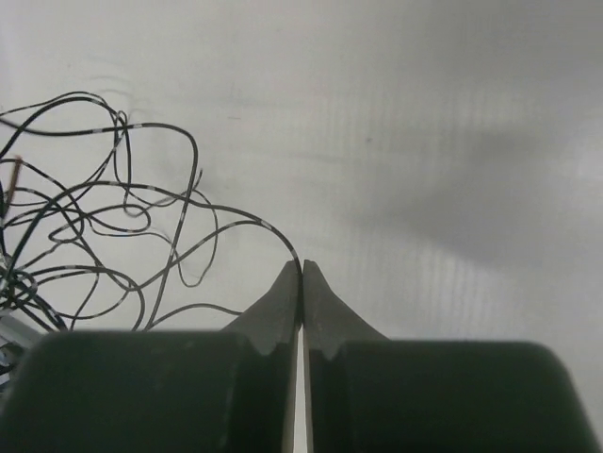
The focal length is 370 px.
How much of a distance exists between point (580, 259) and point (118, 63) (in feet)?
0.972

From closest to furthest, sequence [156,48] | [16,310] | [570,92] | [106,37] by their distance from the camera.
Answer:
[570,92] → [156,48] → [106,37] → [16,310]

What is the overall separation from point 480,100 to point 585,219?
0.062m

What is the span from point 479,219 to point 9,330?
62.2 centimetres

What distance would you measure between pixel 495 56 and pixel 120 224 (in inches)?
11.28

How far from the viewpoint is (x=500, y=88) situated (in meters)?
0.145

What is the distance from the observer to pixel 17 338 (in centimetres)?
50.5

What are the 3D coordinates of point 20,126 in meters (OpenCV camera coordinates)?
(-0.273, -0.101, 0.351)

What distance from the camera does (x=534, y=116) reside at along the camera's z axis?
5.59 inches

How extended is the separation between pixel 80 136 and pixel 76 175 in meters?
0.037

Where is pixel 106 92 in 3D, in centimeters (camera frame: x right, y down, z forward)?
(-14.6, -10.4, 27.2)

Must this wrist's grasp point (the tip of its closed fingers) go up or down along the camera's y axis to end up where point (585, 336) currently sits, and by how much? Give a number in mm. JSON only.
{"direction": "down", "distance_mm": 26}

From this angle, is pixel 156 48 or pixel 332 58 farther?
pixel 156 48

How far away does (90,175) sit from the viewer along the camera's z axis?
1.013ft

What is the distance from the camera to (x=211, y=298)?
26.8 cm

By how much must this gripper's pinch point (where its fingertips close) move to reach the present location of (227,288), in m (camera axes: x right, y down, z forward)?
(-0.051, 0.022, 0.107)

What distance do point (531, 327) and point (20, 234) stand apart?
0.489 meters

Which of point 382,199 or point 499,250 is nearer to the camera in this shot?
point 499,250

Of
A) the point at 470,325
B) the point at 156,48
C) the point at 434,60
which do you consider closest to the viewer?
the point at 434,60

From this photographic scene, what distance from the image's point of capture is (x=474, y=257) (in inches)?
6.56

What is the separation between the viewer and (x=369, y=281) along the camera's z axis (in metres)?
0.198

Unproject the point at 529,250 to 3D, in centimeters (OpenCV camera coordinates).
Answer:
(9.6, 0.8, 15.4)

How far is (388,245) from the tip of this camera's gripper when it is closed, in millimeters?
60

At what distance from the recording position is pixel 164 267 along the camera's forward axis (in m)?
0.289

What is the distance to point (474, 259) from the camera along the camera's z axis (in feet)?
0.548

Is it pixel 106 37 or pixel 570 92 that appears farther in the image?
pixel 106 37

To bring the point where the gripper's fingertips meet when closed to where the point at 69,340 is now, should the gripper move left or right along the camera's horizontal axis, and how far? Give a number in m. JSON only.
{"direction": "left", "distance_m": 0.020}
